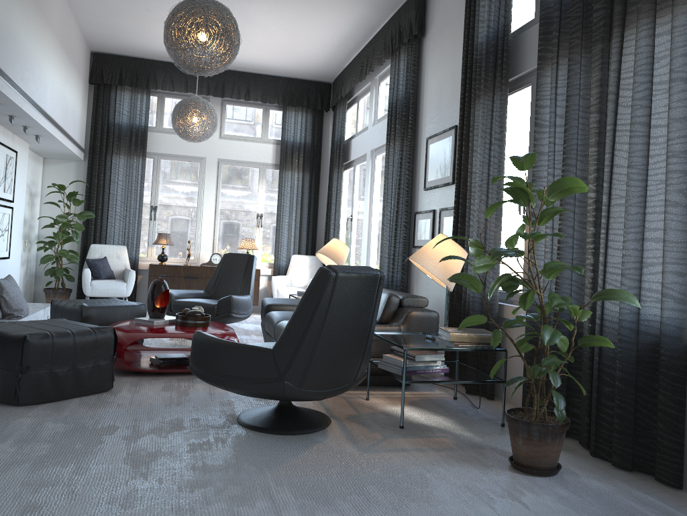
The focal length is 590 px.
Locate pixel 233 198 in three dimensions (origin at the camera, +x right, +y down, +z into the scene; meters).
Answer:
(-1.52, -0.49, 8.26)

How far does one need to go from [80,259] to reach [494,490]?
21.9ft

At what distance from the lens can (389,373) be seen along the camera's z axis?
3.21 m

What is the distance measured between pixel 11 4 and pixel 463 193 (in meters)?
3.55

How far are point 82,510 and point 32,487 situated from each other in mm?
289

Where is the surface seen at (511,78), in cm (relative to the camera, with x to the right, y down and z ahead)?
(111, -103, 393)

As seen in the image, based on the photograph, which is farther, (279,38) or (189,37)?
(279,38)

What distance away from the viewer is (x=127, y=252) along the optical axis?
7.75m

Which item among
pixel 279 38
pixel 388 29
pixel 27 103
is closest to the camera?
pixel 27 103

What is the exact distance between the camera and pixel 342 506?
2.05 m

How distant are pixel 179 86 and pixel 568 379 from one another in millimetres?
6490

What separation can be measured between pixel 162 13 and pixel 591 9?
4718 millimetres

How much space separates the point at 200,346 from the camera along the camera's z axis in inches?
114

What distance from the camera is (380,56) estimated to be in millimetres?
6329

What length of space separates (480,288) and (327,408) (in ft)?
3.89

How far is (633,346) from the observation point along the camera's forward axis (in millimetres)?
2575

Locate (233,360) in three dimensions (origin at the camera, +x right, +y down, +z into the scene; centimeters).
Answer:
(-51, 58, 274)

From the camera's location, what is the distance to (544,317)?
2.54 m

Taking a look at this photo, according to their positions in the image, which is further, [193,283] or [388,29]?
[193,283]

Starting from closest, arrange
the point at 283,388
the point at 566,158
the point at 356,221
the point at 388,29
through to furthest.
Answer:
1. the point at 283,388
2. the point at 566,158
3. the point at 388,29
4. the point at 356,221

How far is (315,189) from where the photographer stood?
332 inches

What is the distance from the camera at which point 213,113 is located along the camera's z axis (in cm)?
657
